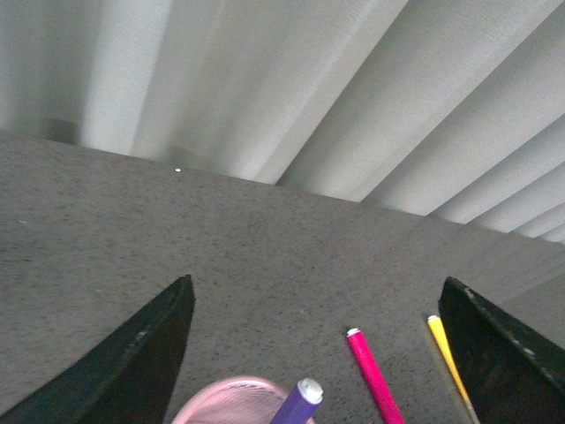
Input: Left/right offset of the pink pen at pixel (380, 389) with respect to the end effector? A rough figure will do.
Output: Just about 0.09 metres right.
Input: how far from the purple pen at pixel (303, 401) are the gripper tips right now
A rough figure will do.
Output: About 0.10 metres.
Input: Depth reading at the pink pen at pixel (380, 389)? A rough figure will do.
Output: About 0.34 metres from the camera.
